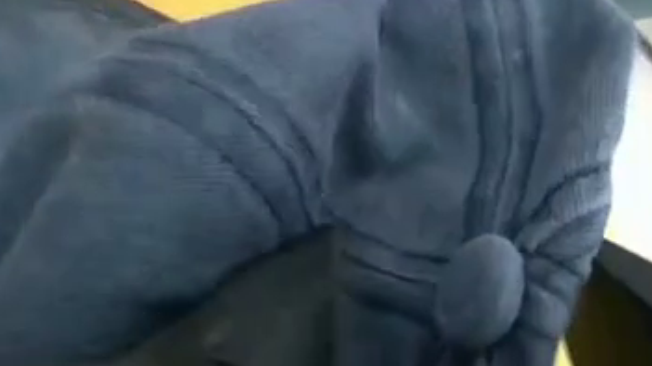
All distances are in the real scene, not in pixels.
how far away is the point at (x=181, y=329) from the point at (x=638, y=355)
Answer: about 55 millimeters
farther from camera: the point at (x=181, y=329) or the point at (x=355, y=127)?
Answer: the point at (x=355, y=127)
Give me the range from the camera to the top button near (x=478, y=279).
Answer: about 83 millimeters
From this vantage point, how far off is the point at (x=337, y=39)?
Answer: about 90 millimeters
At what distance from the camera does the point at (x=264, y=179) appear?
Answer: about 86 millimeters
